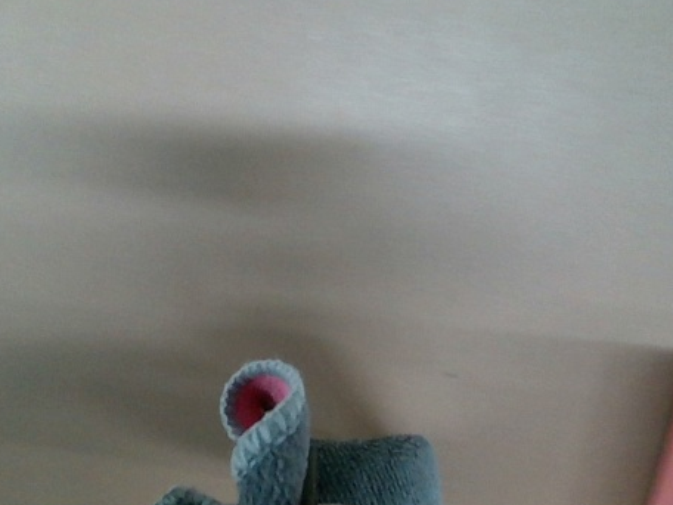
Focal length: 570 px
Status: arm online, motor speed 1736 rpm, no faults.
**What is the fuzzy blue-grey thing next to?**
The fuzzy blue-grey thing with the curled end is next to a darker grey textured piece.

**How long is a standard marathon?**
A standard marathon is about 42.2 kilometres long.

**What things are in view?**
In view are a fuzzy blue-grey item with a pink inside, a darker grey textured piece, a pale surface and a pinkish-red edge at the right.

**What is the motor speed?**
1736 rpm

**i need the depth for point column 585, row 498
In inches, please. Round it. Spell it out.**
Twelve inches.

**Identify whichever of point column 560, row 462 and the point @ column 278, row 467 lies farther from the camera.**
Point column 560, row 462.

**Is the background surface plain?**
Yes, the background surface is plain and pale.

